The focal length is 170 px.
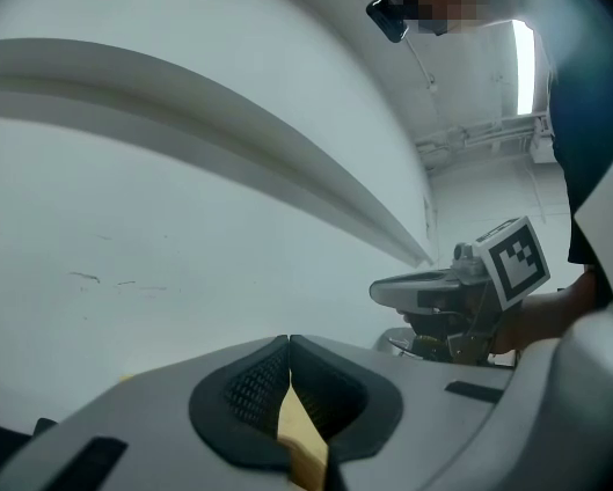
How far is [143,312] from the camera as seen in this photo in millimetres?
295

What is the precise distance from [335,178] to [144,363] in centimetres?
88.9

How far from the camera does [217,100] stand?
345mm

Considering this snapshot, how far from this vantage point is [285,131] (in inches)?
18.61

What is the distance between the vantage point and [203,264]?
415 mm

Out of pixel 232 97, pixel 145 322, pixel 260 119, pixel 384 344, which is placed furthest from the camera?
pixel 384 344

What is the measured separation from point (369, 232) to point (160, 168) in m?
1.075

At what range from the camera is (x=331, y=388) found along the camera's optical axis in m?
0.069

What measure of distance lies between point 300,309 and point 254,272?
0.825ft

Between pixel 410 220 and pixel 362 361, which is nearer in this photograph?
pixel 362 361

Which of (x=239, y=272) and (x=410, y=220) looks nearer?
(x=239, y=272)

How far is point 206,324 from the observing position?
0.407 metres

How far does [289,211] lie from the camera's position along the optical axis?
63.6cm

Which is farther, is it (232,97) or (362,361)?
(232,97)

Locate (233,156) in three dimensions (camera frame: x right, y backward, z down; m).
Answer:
(-0.223, -0.489, -0.283)

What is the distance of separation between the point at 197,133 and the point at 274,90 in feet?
0.851

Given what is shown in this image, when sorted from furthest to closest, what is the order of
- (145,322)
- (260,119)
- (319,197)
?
(319,197)
(260,119)
(145,322)

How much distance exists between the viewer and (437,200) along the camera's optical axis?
260.2 cm

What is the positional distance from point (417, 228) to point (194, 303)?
5.807ft

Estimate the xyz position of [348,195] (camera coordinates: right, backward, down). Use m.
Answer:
(0.204, -0.832, -0.244)

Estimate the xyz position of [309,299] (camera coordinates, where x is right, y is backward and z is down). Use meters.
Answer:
(0.017, -0.688, 0.218)

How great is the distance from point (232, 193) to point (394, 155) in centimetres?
127.4

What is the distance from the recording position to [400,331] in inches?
46.16
